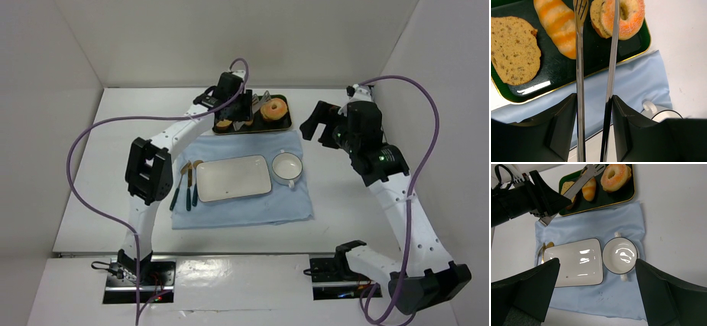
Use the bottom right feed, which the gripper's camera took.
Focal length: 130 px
Question: Estimate the camera's range to the plate at (575,261). In cm, please. Answer in JSON.
Answer: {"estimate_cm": 47.7}

Question: Compute the lateral displacement of the plate at (575,261) from the center of the fingertips. In cm, please. Answer in JSON. Count right as positive.
Answer: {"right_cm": -9.0}

